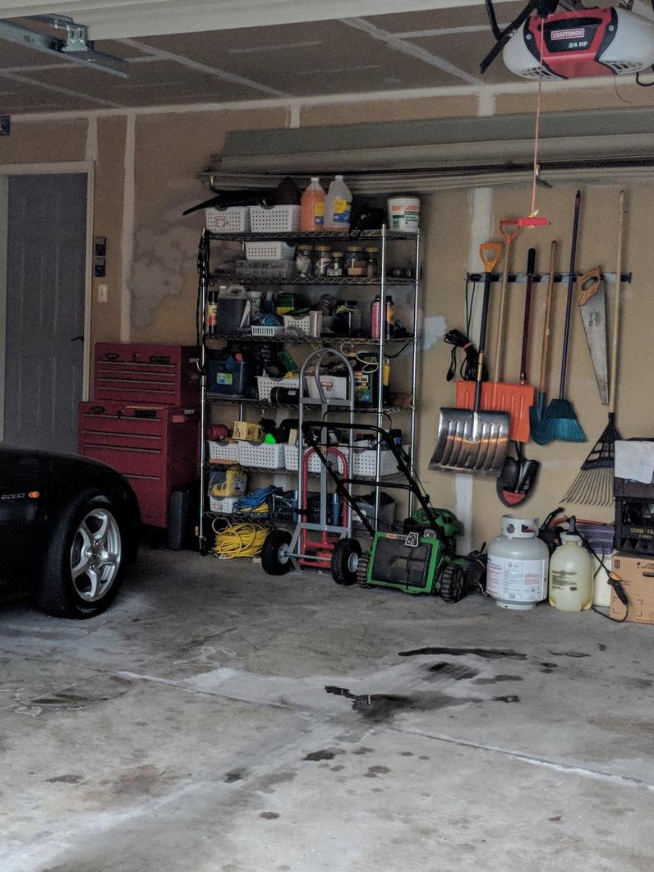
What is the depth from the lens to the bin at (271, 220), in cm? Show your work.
Opposite edges: (248, 218), (299, 218)
Physical size parallel to the image plane ≈ 30.4 cm
Apparent size = 299 - 248 = 51 px
Focal length ≈ 1310 px
Depth = focal length × physical size / apparent size = 1310 × 30.4 / 51 = 780.9 cm
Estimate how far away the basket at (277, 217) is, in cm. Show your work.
Opposite edges: (248, 218), (300, 218)
Physical size parallel to the image plane ≈ 30.4 cm
Apparent size = 300 - 248 = 52 px
Depth = focal length × physical size / apparent size = 1310 × 30.4 / 52 = 765.8 cm
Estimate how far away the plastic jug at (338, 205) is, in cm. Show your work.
Opposite edges: (338, 174), (336, 230)
Physical size parallel to the image plane ≈ 32.0 cm
Apparent size = √((338 - 336)² + (230 - 174)²) = 56 px
Depth = focal length × physical size / apparent size = 1310 × 32.0 / 56 = 748.6 cm
